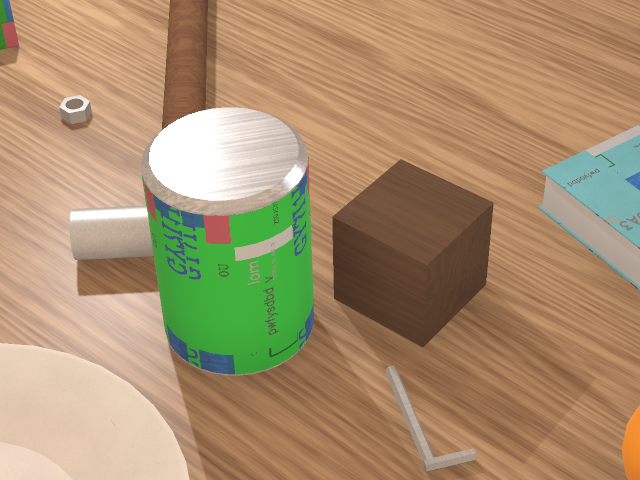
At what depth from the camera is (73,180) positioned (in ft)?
2.375

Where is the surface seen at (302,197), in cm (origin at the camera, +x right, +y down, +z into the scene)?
(-0.8, -1.9, 56.2)

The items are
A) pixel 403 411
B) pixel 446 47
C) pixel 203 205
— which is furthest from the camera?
pixel 446 47

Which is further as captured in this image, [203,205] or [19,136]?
[19,136]

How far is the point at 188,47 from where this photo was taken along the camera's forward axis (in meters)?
0.775

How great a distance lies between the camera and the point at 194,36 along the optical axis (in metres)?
0.787

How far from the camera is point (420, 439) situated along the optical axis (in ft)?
1.885

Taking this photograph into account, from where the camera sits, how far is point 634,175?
0.675 m

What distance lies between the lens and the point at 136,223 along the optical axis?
25.91 inches

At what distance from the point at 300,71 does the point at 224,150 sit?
0.806 feet

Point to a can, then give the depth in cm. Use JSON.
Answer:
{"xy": [231, 238], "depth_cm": 54.8}

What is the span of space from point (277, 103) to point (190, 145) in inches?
8.41

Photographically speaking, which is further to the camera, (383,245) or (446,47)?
(446,47)

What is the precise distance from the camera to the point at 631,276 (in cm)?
65.2

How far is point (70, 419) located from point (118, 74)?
28.8 centimetres

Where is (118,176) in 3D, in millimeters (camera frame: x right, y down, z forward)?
(-114, -36, 726)

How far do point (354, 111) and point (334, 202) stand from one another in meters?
0.084

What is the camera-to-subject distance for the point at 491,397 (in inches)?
23.57

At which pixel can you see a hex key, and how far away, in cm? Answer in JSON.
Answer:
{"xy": [419, 432], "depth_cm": 57.7}
